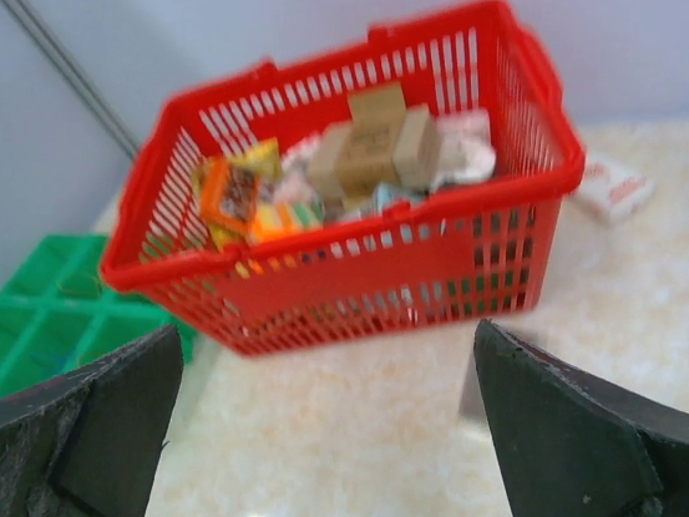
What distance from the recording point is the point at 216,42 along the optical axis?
0.821 meters

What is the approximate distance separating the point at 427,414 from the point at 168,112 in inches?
19.35

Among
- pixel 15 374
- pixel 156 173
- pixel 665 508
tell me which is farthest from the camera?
pixel 15 374

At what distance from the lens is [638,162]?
25.65 inches

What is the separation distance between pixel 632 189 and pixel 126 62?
0.875 metres

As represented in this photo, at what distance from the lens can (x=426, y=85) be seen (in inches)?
24.81

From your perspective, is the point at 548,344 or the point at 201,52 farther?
the point at 201,52

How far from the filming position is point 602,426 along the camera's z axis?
0.079 metres

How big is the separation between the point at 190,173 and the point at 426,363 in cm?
38.7

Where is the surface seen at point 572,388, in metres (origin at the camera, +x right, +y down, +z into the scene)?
(0.044, 0.025, 0.094)

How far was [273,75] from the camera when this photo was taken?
624 mm

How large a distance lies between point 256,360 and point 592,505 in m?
0.591

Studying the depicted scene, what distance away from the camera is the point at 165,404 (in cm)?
13.2

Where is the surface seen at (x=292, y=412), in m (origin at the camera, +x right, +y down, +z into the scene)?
(-0.063, 0.185, 0.580)

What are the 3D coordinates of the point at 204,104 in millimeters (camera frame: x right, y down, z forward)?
(-187, -207, 653)

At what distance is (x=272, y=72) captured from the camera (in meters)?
0.622

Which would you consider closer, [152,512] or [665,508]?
[665,508]

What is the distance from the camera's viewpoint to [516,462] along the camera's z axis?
0.115 metres

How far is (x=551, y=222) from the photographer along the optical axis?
0.421 meters

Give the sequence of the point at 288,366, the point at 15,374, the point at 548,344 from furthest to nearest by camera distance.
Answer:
the point at 15,374 > the point at 288,366 > the point at 548,344

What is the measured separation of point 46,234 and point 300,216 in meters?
0.623

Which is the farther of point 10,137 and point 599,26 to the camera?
point 10,137

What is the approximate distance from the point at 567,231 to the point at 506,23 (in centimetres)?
26.2
